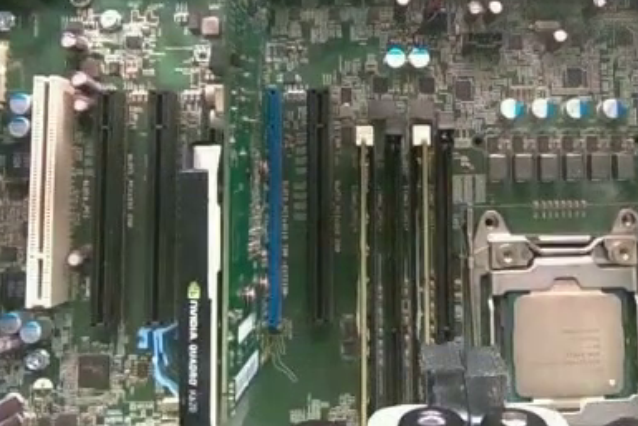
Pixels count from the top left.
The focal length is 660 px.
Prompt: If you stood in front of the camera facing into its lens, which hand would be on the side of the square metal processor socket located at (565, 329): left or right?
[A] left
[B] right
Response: [A] left

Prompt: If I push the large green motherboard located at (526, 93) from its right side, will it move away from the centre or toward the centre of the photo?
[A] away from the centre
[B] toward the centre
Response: [B] toward the centre

